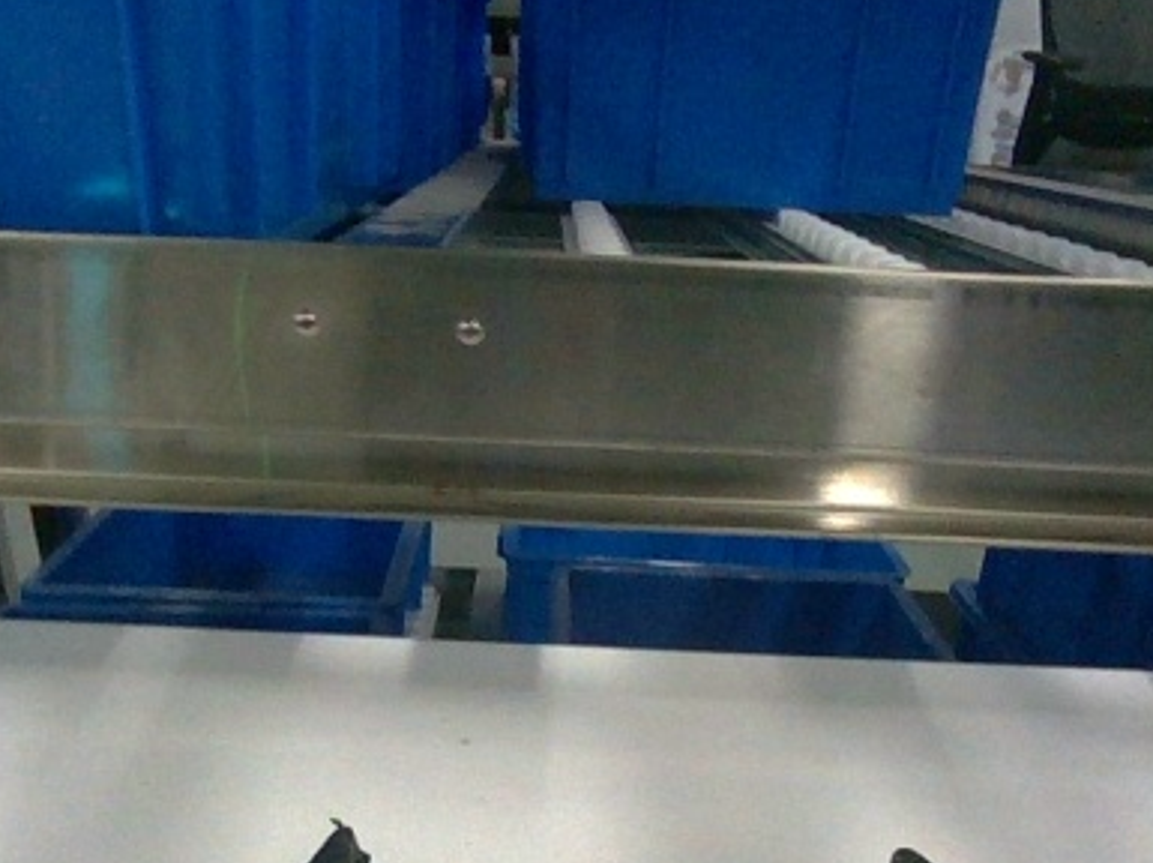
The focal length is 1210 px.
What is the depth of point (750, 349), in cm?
41.9
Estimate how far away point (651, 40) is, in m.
0.837
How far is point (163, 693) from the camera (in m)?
0.489
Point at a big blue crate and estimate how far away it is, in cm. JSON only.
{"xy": [714, 73], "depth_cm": 84.7}
